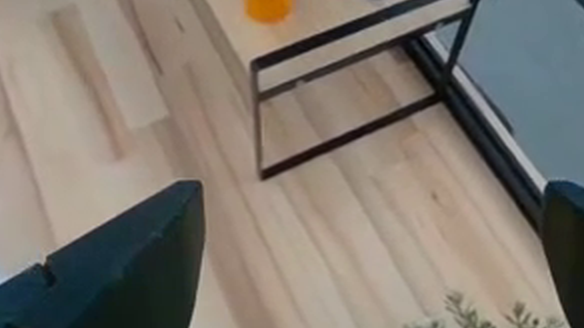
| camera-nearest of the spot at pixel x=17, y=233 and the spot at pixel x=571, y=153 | The spot at pixel x=17, y=233. |
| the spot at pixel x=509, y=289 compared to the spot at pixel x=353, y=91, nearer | The spot at pixel x=509, y=289. |
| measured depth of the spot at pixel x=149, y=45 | 68 cm. |
